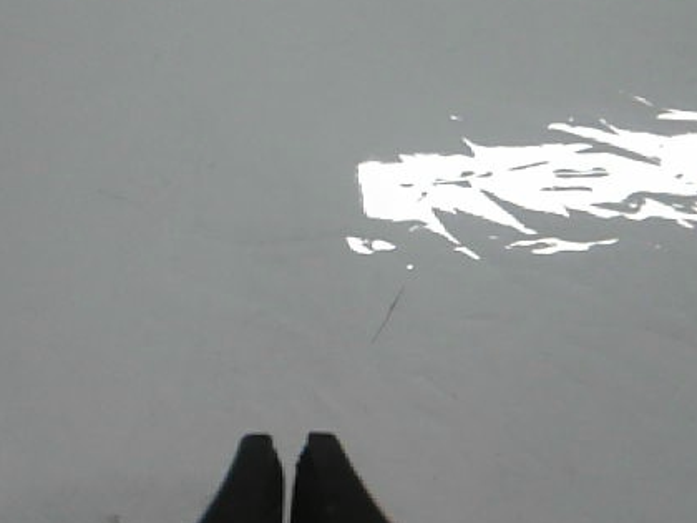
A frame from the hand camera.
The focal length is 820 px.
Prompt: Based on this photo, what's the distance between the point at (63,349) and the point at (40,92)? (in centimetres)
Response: 8.5 cm

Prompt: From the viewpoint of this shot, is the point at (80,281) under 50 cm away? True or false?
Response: true

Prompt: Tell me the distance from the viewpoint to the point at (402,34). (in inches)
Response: 10.1 in

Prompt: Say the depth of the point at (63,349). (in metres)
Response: 0.213 m

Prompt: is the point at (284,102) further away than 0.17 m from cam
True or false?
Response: true

